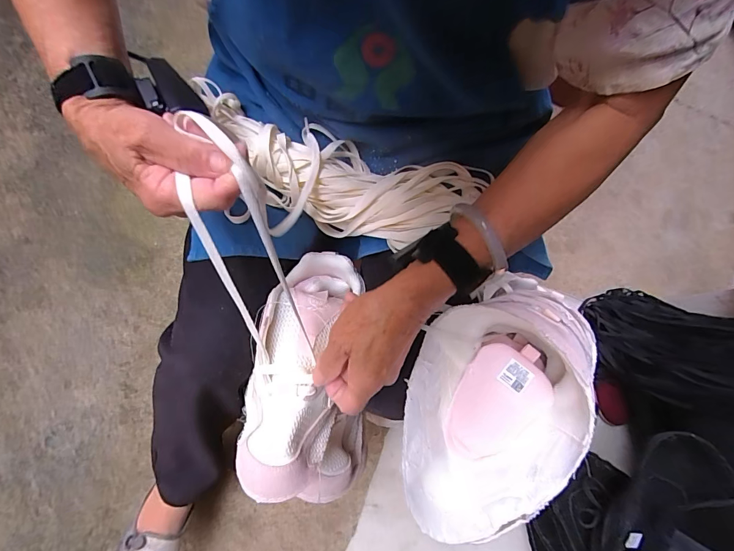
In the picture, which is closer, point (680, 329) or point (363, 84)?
point (363, 84)

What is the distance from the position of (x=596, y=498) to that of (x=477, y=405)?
301mm

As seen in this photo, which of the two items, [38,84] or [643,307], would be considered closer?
[643,307]

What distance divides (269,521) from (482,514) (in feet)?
1.701

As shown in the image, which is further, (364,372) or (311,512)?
(311,512)

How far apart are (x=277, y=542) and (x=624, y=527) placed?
550 mm

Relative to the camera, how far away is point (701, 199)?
2.869 feet

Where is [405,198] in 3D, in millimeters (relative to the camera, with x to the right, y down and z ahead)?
(38, -77, 365)

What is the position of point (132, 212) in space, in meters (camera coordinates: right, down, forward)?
(-0.500, -0.135, 0.779)

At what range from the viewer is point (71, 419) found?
2.287ft

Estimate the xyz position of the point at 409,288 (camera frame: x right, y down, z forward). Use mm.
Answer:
(31, 9, 266)

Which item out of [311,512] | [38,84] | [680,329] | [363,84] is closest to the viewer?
[363,84]

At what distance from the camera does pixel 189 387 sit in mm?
363

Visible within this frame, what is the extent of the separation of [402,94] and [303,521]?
71.7 cm

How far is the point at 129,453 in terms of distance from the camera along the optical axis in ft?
2.241

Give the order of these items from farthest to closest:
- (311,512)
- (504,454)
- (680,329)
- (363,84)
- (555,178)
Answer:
(311,512)
(680,329)
(504,454)
(363,84)
(555,178)

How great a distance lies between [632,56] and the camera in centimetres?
21.7

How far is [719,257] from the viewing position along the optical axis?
2.695 ft

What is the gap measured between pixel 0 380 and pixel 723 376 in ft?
4.028

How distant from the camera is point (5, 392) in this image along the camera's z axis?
2.317 ft

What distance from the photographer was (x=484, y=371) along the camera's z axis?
0.362m

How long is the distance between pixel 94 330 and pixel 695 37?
93.0 cm

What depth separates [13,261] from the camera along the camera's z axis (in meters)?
0.764
